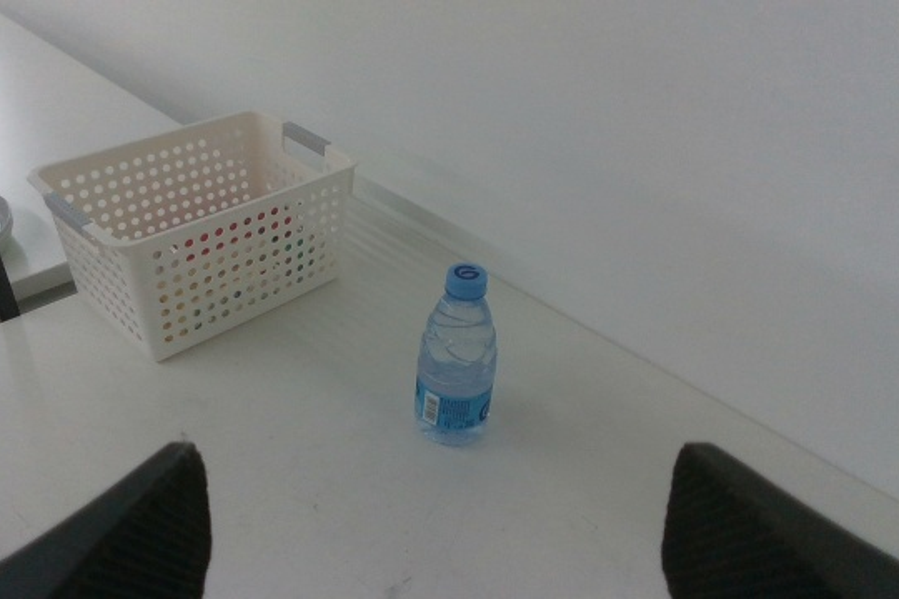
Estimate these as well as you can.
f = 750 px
Can you estimate how wide the bottle at 458,343 actually is? A rough figure will do.
Answer:
about 2 inches
Range to the bottle at 458,343? A rough figure will do.
Answer:
about 23 inches
Camera distance of the blue cap at 466,275? A rough figure will do.
Answer:
about 22 inches
